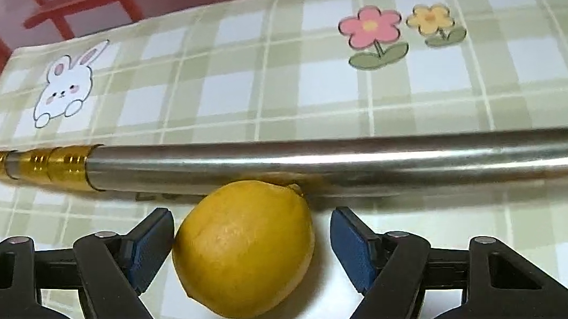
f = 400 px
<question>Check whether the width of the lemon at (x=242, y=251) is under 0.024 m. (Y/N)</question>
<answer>N</answer>
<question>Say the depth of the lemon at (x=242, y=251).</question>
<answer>0.145 m</answer>
